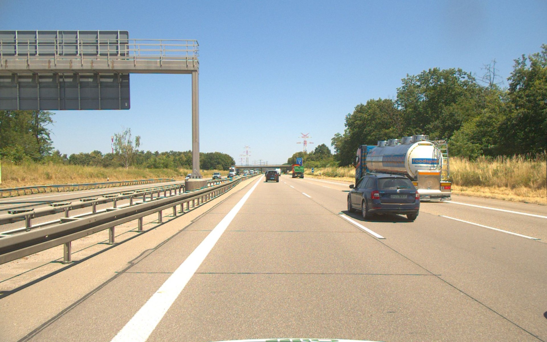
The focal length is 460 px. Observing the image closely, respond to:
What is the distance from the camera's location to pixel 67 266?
7.36 metres

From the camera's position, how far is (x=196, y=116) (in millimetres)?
26878

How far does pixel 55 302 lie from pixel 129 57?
23.5 metres

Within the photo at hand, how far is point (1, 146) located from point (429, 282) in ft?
89.9

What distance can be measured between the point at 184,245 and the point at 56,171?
5314 cm

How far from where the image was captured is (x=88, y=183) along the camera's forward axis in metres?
61.9

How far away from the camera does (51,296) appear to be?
5.57 meters

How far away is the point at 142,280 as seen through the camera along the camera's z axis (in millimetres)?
6396

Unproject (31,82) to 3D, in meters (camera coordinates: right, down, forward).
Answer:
(-14.88, -4.93, 27.74)

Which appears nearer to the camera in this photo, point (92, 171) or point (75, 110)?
point (75, 110)

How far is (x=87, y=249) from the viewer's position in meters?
8.99

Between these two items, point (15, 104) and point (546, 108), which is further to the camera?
point (546, 108)

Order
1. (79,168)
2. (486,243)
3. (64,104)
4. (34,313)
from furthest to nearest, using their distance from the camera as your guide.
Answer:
(79,168)
(64,104)
(486,243)
(34,313)

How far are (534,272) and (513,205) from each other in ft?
56.2

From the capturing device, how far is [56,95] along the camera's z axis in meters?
27.7

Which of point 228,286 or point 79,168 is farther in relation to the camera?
point 79,168

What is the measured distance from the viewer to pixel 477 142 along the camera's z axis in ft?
183

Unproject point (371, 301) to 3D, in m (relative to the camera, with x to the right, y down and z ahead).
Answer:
(1.12, 1.52, 5.51)

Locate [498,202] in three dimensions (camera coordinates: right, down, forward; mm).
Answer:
(12216, 1797, 25526)

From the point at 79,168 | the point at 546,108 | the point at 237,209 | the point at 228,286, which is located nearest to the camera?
the point at 228,286

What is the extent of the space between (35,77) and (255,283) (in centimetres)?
2661

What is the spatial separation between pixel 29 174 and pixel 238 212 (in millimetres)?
41415

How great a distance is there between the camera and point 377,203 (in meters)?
14.0
